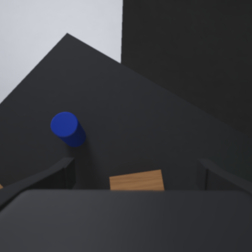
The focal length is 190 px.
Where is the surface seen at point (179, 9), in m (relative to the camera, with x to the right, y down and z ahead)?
(0.122, -0.262, 0.415)

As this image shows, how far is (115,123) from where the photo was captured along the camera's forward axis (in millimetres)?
299

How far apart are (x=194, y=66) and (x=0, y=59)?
1025 mm

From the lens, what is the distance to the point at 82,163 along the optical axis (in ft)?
0.913

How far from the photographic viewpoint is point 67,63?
0.326 m

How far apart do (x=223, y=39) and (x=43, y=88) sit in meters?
0.395

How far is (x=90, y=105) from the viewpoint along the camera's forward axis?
1.003ft

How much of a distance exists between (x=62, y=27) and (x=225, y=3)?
1024 mm

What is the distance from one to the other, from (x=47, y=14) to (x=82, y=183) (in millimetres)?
1226

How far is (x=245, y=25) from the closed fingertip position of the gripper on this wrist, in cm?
40.2

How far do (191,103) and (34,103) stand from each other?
0.554m

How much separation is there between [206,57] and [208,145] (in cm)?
29.2

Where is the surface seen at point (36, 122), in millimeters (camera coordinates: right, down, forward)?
(-135, -6, 293)

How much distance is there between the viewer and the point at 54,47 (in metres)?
0.334

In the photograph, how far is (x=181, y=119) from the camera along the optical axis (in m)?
0.306

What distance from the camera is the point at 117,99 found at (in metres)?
0.311

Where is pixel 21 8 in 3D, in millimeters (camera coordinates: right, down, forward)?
(-616, -701, 1157)

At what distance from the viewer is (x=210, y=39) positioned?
0.432m

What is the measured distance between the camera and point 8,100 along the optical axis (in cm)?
30.2
